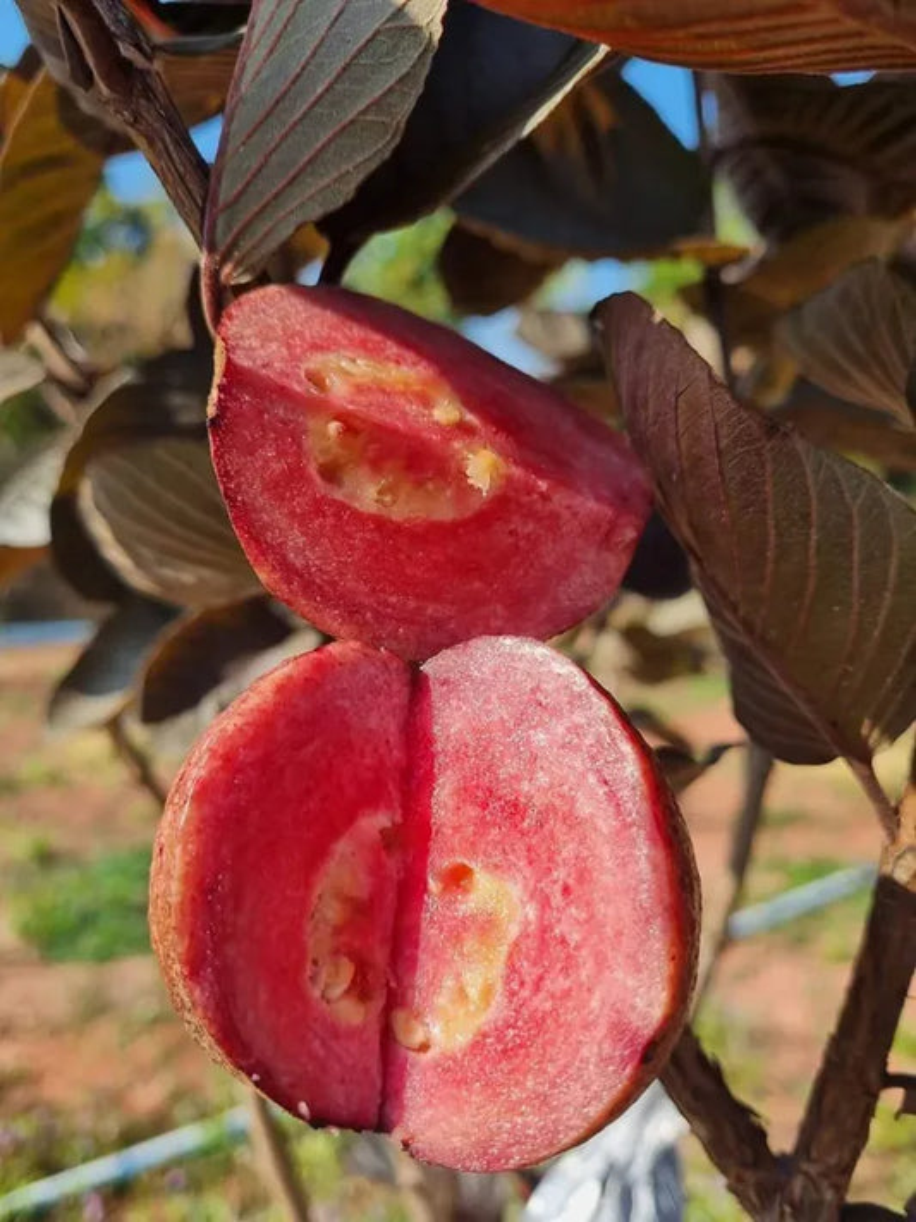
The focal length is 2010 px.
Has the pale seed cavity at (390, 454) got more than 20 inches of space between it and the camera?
No

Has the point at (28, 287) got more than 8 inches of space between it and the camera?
Yes

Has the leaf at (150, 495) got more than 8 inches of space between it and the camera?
Yes

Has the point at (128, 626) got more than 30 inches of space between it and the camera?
No

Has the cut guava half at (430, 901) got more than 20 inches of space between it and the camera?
No

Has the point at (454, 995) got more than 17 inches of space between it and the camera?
No

